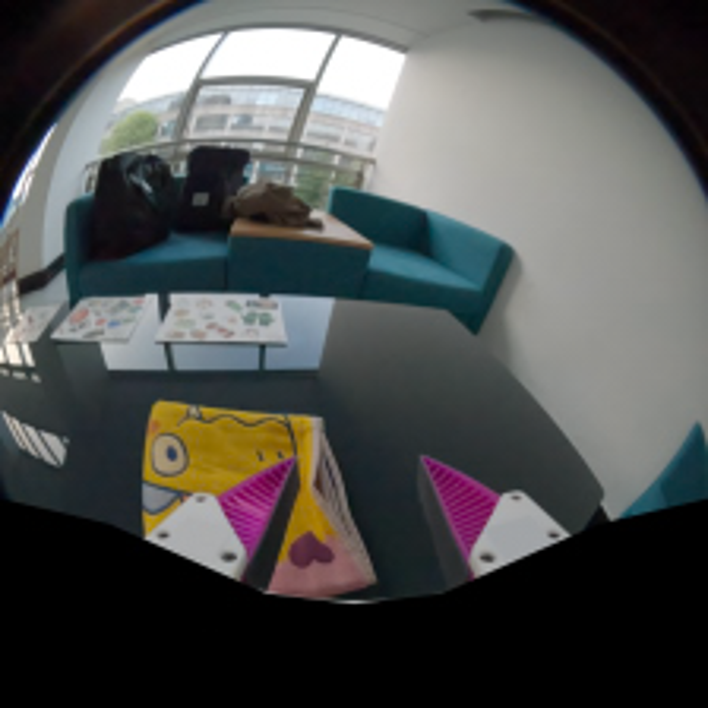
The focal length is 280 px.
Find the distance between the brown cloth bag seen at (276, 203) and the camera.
About 0.779 m.
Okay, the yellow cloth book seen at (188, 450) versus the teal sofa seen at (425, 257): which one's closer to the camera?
The yellow cloth book.
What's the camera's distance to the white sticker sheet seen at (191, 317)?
About 0.398 m.
